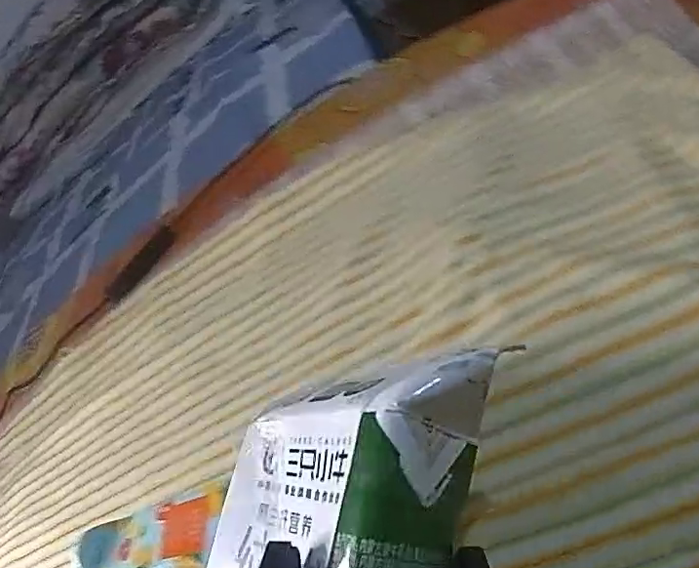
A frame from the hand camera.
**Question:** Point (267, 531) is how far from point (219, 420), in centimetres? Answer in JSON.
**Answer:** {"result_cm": 13.1}

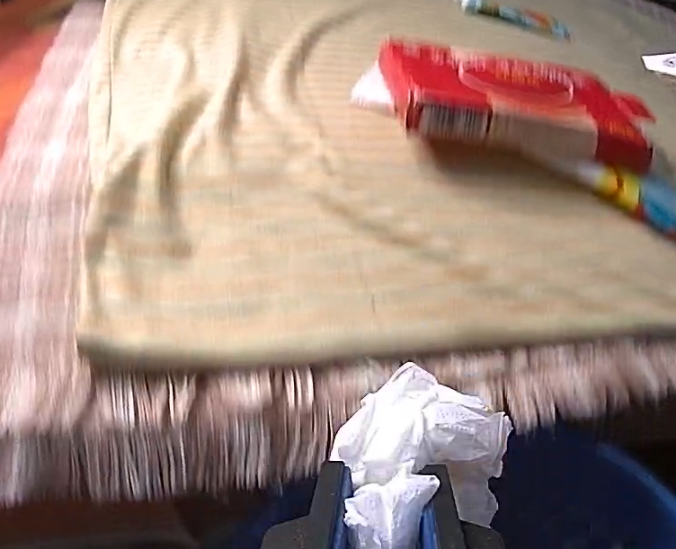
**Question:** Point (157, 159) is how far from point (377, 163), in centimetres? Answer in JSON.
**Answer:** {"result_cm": 9.9}

